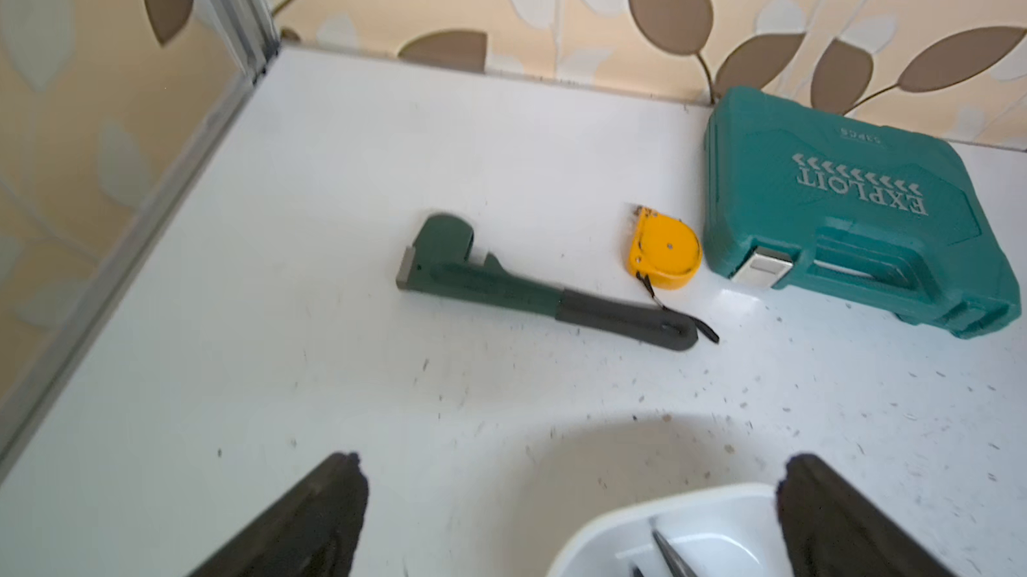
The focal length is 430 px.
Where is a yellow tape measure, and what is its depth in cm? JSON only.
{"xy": [664, 254], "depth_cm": 35.0}
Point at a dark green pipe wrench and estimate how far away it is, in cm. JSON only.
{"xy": [439, 270], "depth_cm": 31.6}
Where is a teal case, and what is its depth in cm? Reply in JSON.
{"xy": [837, 192], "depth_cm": 37.2}
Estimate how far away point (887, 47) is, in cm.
47.7
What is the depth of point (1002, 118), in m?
0.543
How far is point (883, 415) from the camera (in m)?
0.322
